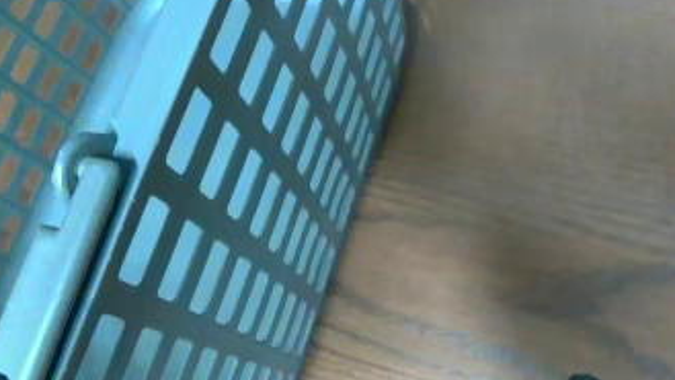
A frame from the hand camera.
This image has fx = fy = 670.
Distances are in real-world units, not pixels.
Measured point to point, the point at (649, 11) and the point at (333, 376) are 0.299 m apart.
The distance separating the point at (197, 251) and the point at (608, 247) is roughly 0.267 m.
From the lens, the point at (649, 11) is about 0.429 m away.
The camera is separated from the point at (454, 132) by 0.439 m.
Of the point at (333, 376) and the point at (444, 3), the more remote from the camera is the point at (444, 3).
